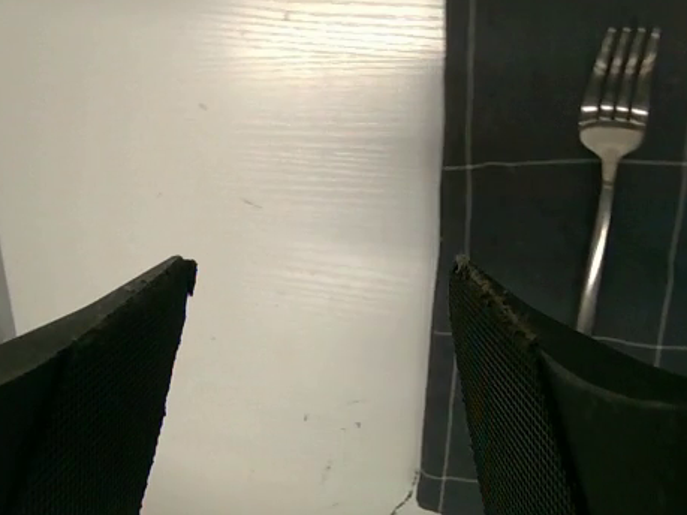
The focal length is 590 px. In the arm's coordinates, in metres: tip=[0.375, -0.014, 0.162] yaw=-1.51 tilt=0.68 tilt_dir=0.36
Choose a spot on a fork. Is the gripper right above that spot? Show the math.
Fork: pixel (615, 105)
Going straight down, the gripper lands at: (399, 163)
Gap right in the picture ~ 0.095 m
Gap up in the picture ~ 0.031 m
Picture right, in the arm's axes = (cos(yaw), sin(yaw)) = (cos(-1.51), sin(-1.51)) = (0.061, -0.998)
Picture up, in the arm's axes = (-sin(yaw), cos(yaw)) = (0.998, 0.061)
Move = gap right * picture right + gap up * picture up = 0.095 * (0.061, -0.998) + 0.031 * (0.998, 0.061) = (0.037, -0.093) m
Target = tip + move = (0.375, -0.014) + (0.037, -0.093) = (0.412, -0.107) m
Distance to move = sqrt(0.037**2 + (-0.093)**2) = 0.100 m
Lined up (within 0.02 m)? 0.100 >= 0.02, so no
